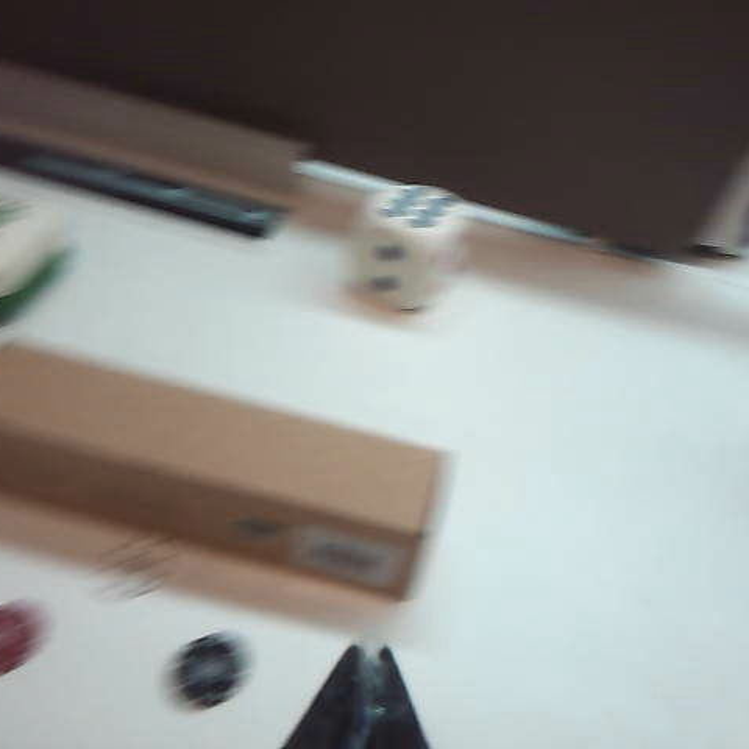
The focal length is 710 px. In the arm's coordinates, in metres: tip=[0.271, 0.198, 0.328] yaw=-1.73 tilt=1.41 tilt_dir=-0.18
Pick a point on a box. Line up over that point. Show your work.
Box: at (191, 461)
Where the gripper would land: below the picture
Gap right in the picture: about -0.103 m
Gap up in the picture: about 0.218 m
Picture right, in the arm's axes = (cos(yaw), sin(yaw)) = (cos(-1.73), sin(-1.73)) = (-0.159, -0.987)
Picture up, in the arm's axes = (-sin(yaw), cos(yaw)) = (0.987, -0.159)
Move = gap right * picture right + gap up * picture up = -0.103 * (-0.159, -0.987) + 0.218 * (0.987, -0.159) = (0.232, 0.067) m
Goal = tip + move = (0.271, 0.198) + (0.232, 0.067) = (0.503, 0.265) m
Length of the move = sqrt(0.232^2 + 0.067^2) = 0.241 m
Lined up before the move (within 0.02 m)? 0.241 >= 0.02, so no
